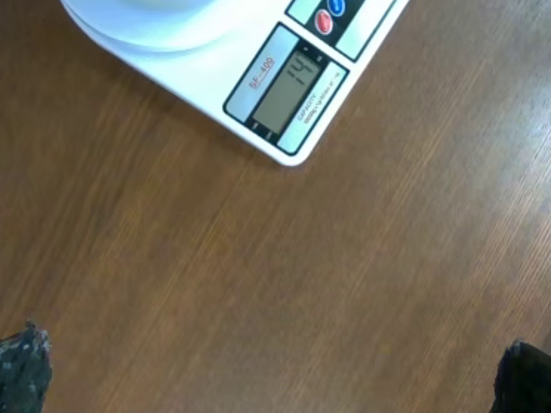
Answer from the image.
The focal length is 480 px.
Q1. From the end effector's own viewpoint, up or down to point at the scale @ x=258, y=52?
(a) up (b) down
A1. (a)

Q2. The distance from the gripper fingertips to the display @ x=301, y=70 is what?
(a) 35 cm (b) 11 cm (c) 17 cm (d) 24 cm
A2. (d)

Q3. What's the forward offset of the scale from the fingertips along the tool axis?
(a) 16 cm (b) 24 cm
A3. (b)

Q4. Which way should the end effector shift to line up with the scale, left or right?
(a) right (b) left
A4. (b)

